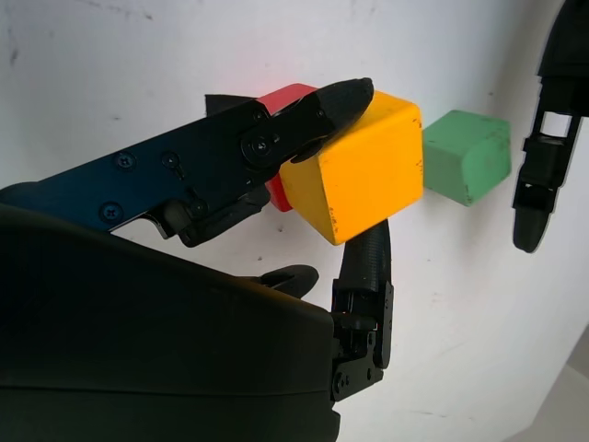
Looking at the yellow block at (354, 178) and the surface at (455, 100), the camera sits closer to the yellow block at (354, 178).
In camera coordinates, the surface at (70, 156) has a depth of 7.0 inches.
The surface at (398, 418) sits 18.5 inches from the camera.
The surface at (171, 88) sits 7.3 inches from the camera.
Measured from the camera, the surface at (571, 146) is 9.5 inches away.
The surface at (398, 418) and the surface at (477, 52) sit about 17.1 inches from each other.
Along the camera's viewing axis, the surface at (561, 26) is 8.7 inches out.
